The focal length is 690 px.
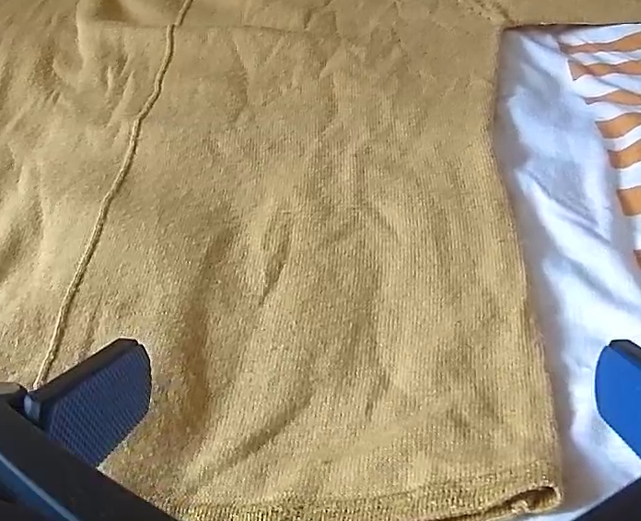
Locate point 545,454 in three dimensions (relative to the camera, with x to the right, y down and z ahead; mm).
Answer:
(71, 64, 208)

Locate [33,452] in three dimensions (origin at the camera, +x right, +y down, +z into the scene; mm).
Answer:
(-35, 24, 77)

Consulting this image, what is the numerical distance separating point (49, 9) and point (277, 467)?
392 millimetres

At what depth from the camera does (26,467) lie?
73mm

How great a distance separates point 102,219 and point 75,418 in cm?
21.7

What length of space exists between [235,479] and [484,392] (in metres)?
0.092

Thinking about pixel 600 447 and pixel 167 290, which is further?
pixel 167 290

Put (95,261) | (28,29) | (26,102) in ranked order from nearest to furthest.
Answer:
(95,261) < (26,102) < (28,29)

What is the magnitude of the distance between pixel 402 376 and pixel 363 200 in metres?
0.091

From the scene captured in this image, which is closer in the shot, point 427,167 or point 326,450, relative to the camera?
point 326,450

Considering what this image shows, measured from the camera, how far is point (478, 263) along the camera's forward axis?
0.904 ft

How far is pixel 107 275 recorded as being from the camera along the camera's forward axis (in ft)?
0.943

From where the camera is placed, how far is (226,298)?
0.918ft

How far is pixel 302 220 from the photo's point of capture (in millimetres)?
301

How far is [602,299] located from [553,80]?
0.160m

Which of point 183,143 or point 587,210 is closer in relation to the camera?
point 587,210

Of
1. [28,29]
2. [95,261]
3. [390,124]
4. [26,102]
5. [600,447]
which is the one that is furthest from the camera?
[28,29]

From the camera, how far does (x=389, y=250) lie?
0.287 meters

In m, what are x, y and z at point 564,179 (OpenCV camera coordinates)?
(0.115, -0.037, 0.309)

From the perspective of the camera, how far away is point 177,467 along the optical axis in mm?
236

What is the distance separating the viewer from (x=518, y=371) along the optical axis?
9.35 inches

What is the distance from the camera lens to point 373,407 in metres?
0.242

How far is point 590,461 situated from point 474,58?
0.246 meters
